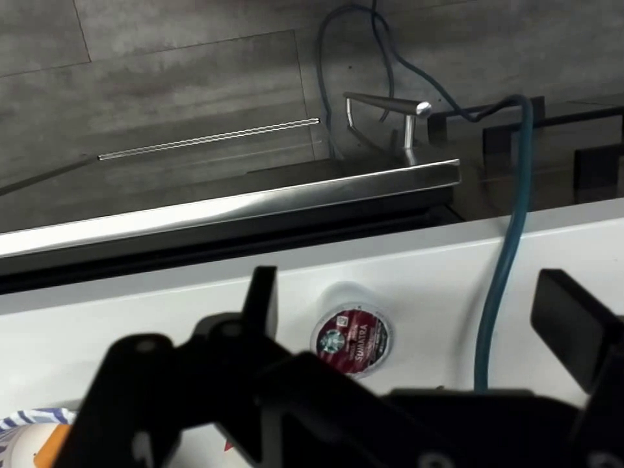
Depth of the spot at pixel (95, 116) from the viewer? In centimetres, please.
114.4 centimetres, roughly.

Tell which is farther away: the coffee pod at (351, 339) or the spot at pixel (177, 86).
The more distant is the spot at pixel (177, 86).

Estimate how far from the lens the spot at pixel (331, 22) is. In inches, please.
About 41.8 inches from the camera.

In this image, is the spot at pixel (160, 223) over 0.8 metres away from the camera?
no

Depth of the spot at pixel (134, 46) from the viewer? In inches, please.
The depth is 43.0 inches.

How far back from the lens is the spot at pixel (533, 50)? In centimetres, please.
Approximately 105.9 centimetres.

